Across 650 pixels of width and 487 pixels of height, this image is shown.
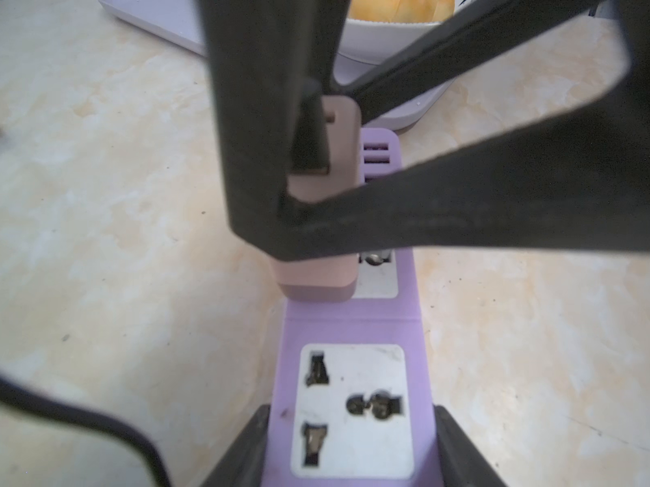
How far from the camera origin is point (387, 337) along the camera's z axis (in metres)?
0.08

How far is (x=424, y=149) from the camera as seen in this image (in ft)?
0.58

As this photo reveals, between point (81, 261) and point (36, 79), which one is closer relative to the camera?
point (81, 261)

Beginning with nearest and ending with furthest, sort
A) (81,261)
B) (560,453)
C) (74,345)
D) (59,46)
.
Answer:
(560,453), (74,345), (81,261), (59,46)

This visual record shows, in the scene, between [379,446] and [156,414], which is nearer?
[379,446]

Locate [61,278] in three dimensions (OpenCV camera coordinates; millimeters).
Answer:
(-122, 15, 133)

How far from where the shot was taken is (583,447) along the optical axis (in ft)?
0.31

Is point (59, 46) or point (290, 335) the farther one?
point (59, 46)

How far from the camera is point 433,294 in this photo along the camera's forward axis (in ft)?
0.41

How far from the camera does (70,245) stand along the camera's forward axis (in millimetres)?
142

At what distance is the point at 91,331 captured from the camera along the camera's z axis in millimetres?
119

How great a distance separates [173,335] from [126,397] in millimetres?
24

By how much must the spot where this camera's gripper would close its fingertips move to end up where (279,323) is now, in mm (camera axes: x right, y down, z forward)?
(-24, -20, 25)

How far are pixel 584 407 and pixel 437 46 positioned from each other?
0.436 ft

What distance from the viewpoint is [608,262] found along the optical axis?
5.22 inches

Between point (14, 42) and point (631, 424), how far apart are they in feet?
1.56

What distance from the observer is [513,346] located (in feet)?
0.37

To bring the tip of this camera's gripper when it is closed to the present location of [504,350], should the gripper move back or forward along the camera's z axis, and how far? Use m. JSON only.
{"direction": "forward", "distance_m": 0.017}

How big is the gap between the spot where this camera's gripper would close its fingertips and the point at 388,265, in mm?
49

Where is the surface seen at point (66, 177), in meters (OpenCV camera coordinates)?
(-0.150, -0.036, 0.167)

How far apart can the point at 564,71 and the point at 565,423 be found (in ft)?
0.88

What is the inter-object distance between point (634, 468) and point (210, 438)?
152mm

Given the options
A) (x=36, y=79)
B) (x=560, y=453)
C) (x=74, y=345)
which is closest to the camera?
(x=560, y=453)

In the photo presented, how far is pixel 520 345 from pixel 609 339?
4.2 cm

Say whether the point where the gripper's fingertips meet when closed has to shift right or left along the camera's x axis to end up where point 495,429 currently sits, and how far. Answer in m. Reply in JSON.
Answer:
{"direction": "right", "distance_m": 0.058}

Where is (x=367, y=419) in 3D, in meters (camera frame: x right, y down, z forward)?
(0.012, 0.045, 0.072)

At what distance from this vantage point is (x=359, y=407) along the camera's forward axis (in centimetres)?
7.4
